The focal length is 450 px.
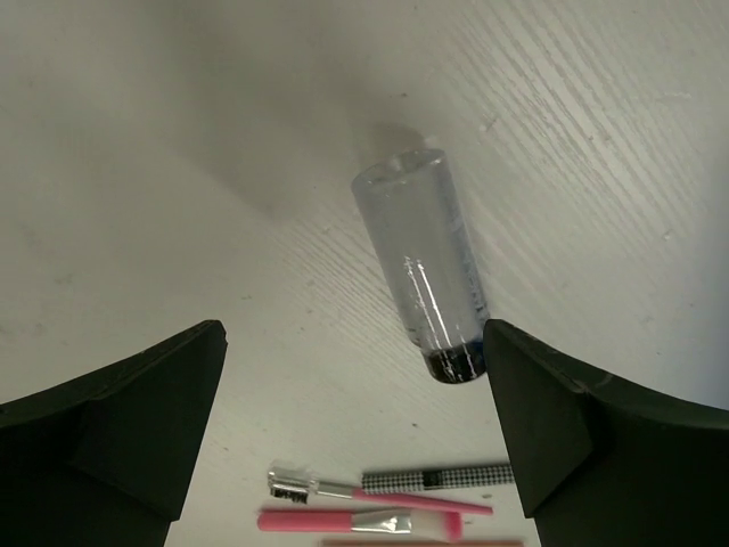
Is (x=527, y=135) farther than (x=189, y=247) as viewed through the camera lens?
No

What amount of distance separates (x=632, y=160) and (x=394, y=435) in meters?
0.17

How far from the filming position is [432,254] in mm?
156

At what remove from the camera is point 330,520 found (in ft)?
0.88

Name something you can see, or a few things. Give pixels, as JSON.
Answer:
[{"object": "clear vial", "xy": [419, 262]}]

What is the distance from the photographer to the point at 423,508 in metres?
0.26

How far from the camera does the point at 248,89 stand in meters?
0.16

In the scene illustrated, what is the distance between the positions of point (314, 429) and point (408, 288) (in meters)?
0.12

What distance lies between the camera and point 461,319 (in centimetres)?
16.7

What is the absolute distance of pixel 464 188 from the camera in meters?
0.18

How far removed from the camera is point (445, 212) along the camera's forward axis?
161 millimetres

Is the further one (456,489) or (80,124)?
(456,489)

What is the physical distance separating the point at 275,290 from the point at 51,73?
116 millimetres

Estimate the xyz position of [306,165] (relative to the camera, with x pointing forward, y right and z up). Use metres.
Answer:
(0.175, -0.024, 0.045)

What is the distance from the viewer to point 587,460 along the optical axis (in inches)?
3.18

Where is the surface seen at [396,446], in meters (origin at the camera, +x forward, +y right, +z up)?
(0.242, 0.016, -0.091)

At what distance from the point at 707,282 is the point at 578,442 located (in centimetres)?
15.4

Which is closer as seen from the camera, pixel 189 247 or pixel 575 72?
pixel 575 72
